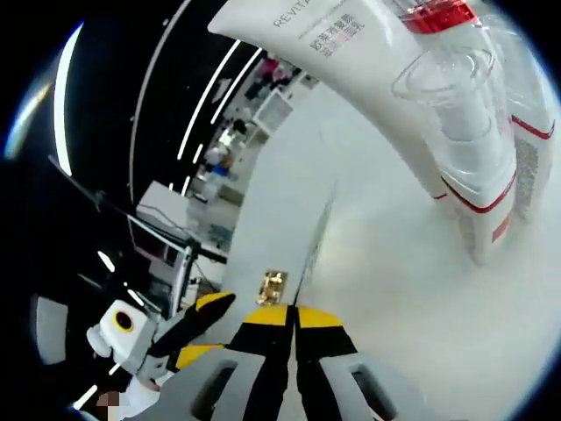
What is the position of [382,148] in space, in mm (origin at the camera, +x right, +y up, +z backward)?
(113, 88, -202)

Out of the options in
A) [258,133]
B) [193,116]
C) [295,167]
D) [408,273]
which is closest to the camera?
[408,273]

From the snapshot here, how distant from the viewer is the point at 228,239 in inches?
142.33

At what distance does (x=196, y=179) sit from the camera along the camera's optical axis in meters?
4.023

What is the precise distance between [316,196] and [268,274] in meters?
0.151

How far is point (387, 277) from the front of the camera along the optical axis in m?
0.135

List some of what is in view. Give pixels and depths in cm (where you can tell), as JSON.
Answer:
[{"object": "bottle", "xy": [478, 167]}, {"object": "gold rectangle", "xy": [272, 287], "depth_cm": 27.6}]

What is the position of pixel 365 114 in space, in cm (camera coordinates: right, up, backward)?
(3.3, 4.8, -7.0)

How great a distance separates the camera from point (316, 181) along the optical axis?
1.009 feet

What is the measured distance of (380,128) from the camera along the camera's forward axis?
0.074 m

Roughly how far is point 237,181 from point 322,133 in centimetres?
242.9

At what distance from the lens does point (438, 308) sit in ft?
0.284

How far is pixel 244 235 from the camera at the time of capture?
51.5cm

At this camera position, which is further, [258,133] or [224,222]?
[224,222]

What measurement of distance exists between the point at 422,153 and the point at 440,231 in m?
0.076

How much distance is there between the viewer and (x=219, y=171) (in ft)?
8.733

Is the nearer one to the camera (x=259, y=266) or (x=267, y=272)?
(x=267, y=272)

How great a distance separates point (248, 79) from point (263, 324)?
4.376 metres
